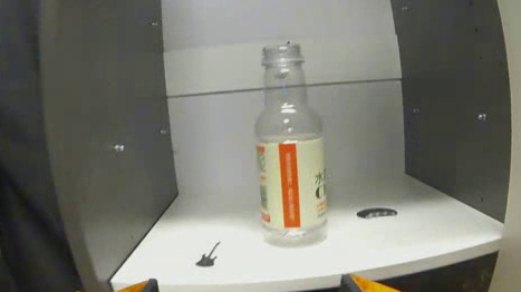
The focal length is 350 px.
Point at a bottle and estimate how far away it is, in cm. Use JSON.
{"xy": [287, 125], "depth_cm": 28.6}
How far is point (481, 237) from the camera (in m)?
0.242
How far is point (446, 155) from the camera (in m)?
0.366
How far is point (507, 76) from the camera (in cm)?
23.6
